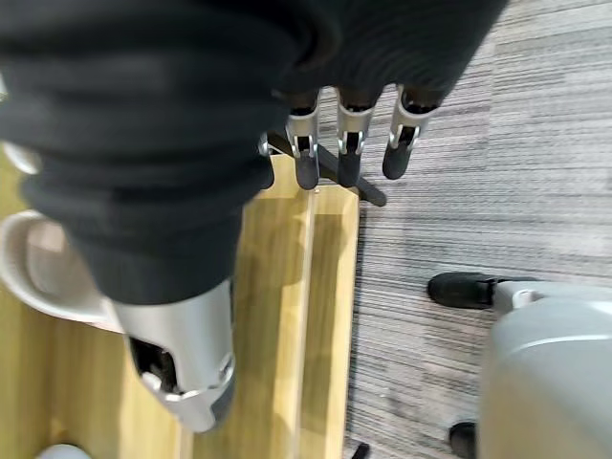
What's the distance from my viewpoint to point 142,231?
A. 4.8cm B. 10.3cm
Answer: A.
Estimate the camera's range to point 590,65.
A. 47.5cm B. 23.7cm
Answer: A.
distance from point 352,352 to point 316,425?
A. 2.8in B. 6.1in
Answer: B.
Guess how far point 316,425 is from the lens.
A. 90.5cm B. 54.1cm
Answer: B.
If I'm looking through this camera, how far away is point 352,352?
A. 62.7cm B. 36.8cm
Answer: A.
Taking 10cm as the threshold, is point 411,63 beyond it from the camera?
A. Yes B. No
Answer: B.
